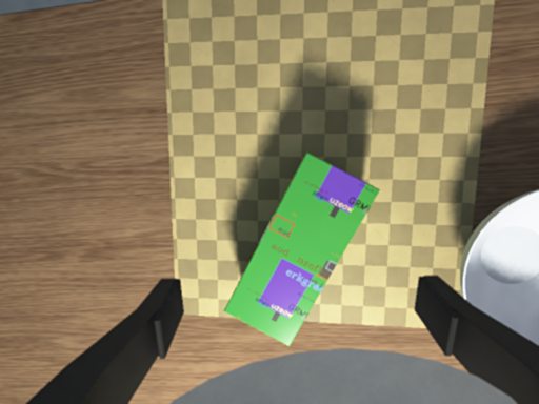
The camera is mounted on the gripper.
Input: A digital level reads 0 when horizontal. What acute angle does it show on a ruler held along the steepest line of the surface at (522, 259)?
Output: 0 deg
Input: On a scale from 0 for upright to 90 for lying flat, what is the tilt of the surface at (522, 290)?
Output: 48 deg
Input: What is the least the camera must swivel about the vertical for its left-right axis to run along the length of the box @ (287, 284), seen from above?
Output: 63 deg
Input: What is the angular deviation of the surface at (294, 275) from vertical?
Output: 90 deg
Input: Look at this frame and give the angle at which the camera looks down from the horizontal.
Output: 80 deg
